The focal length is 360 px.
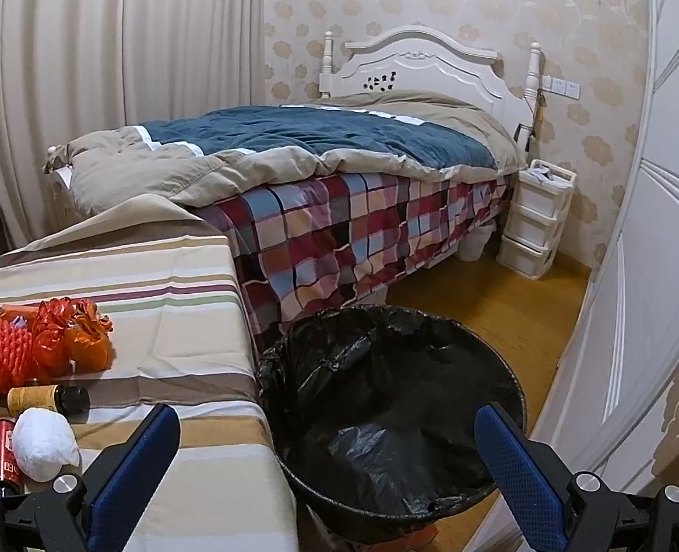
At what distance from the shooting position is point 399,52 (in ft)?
6.640

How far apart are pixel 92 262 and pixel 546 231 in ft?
5.972

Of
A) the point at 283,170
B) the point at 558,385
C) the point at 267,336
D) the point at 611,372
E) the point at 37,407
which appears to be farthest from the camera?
the point at 558,385

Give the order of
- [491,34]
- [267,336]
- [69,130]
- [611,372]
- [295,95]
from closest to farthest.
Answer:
[611,372], [267,336], [69,130], [491,34], [295,95]

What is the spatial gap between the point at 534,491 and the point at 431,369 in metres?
0.368

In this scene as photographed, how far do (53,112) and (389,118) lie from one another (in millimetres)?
1791

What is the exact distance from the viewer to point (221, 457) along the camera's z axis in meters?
0.185

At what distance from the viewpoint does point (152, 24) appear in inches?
60.13

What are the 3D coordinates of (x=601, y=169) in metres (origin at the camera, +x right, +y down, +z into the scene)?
(1.433, -0.616, 1.532)

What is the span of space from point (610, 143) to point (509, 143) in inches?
24.70

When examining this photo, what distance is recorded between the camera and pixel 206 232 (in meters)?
0.449

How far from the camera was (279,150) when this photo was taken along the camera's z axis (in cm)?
67.2

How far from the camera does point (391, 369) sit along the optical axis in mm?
430

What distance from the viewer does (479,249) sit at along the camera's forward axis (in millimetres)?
1756

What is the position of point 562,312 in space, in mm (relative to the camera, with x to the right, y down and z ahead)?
(1068, 153, 1476)

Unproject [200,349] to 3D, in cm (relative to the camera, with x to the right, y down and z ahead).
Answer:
(-10.9, 5.6, 26.4)

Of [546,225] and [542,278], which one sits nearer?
[546,225]

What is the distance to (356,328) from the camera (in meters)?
0.435

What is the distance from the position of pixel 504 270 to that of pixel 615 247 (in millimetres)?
897

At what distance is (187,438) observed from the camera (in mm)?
193

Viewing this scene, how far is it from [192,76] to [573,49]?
2.271m

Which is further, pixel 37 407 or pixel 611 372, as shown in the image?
pixel 611 372

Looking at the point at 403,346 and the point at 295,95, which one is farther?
the point at 295,95
